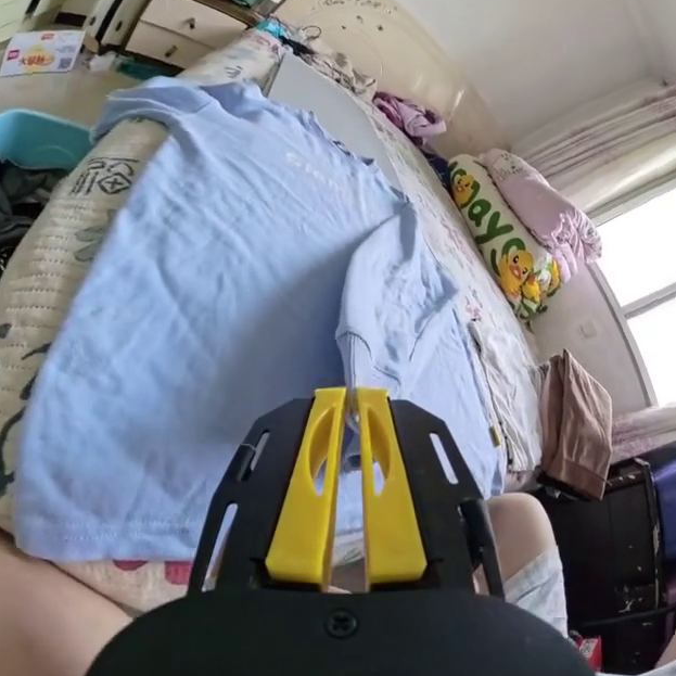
> Need the closer of the point at (559, 331) and the point at (191, 356) to the camera.
The point at (191, 356).
> For this image, is the camera closer to the point at (156, 448) or not, when compared with the point at (471, 358)?
Yes.
> I wonder if the point at (276, 323) is further away from the camera than the point at (548, 145).
No.
> Estimate how far the point at (471, 358) lies from the point at (548, 145) in the physical scene. I need it in centimetres.
222.3 centimeters.
> How far is the point at (541, 311) from me, looking through this camera? I need it in centimetres.
166.5 centimeters.
> what's the real distance the point at (541, 311) to the point at (191, 356)
I need it in centimetres.
202.2 centimeters.
> Give an estimate of the distance between the point at (559, 331) and the point at (156, 448). I need it in centimetres.
204.6 centimeters.
